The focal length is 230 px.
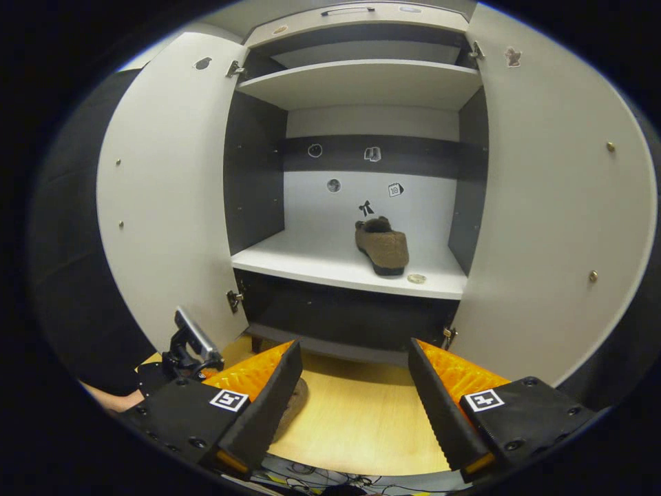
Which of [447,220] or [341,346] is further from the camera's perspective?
[447,220]

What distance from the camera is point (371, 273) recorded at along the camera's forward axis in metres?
0.396

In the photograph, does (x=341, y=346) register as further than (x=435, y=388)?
Yes

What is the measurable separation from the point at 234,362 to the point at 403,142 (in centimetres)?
82.0

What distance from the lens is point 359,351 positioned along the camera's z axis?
41.8 cm

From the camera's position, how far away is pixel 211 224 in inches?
15.25

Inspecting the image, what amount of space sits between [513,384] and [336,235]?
605 mm

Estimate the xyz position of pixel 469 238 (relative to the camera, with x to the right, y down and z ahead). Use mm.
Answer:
(266, -24, 362)

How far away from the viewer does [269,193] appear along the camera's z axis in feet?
1.894

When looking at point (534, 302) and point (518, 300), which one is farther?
point (518, 300)

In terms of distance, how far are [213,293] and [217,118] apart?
399mm

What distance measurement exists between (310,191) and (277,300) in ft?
1.212

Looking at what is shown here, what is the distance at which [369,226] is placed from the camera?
43.6 centimetres

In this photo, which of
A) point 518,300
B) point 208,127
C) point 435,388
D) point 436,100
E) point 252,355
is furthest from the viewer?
point 252,355

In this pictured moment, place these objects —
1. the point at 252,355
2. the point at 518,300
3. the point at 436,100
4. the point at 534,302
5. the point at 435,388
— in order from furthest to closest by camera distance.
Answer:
the point at 252,355
the point at 436,100
the point at 518,300
the point at 534,302
the point at 435,388

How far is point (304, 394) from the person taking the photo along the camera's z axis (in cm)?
39.4

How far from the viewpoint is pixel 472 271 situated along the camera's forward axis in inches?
11.44

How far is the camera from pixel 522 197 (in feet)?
0.538

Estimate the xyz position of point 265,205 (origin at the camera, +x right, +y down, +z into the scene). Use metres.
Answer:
(-0.179, -0.130, 0.569)

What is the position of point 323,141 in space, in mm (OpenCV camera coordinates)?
(-29, -347, 565)

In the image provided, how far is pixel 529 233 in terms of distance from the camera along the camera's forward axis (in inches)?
5.98

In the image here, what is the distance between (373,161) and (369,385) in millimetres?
659

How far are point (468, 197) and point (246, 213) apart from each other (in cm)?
50.2
